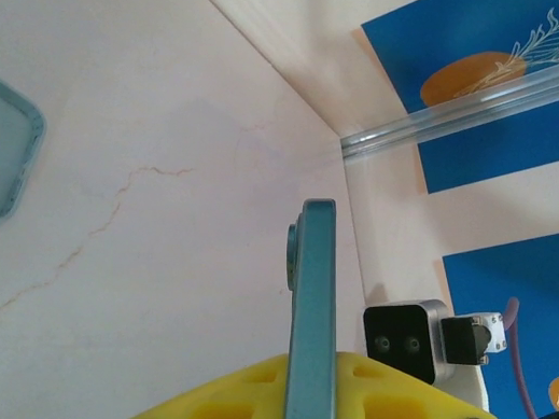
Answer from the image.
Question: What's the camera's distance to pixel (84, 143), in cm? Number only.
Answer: 27.0

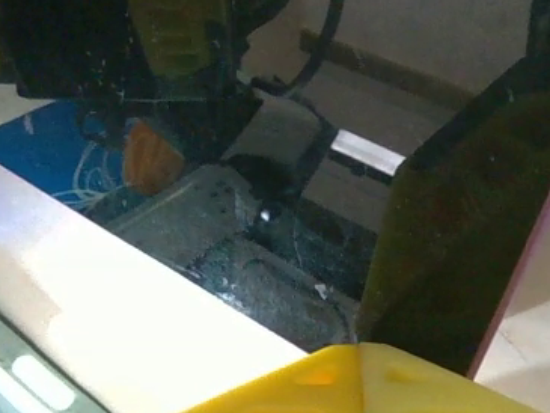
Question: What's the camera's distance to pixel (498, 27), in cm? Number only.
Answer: 7.0

